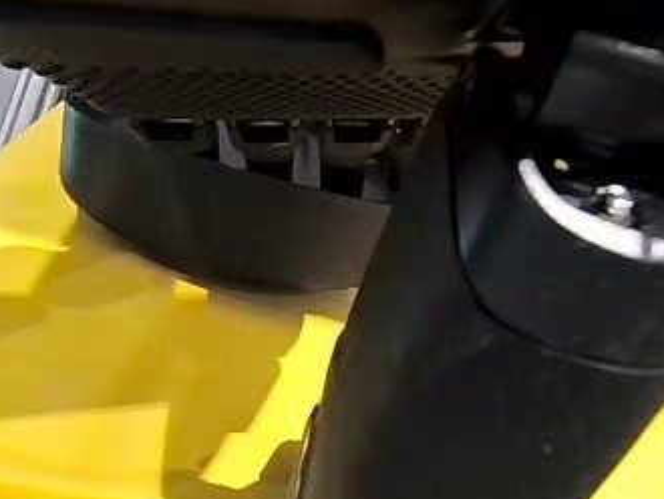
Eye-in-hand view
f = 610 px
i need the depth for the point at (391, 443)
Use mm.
Its depth is about 79mm.

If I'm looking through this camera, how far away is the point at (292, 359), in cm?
Looks like 14.9cm.

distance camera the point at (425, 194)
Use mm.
I'd say 69mm.

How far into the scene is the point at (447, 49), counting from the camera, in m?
Maybe 0.067m.

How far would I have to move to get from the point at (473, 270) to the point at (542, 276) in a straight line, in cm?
That's roughly 0.7cm.

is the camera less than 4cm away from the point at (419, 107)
No

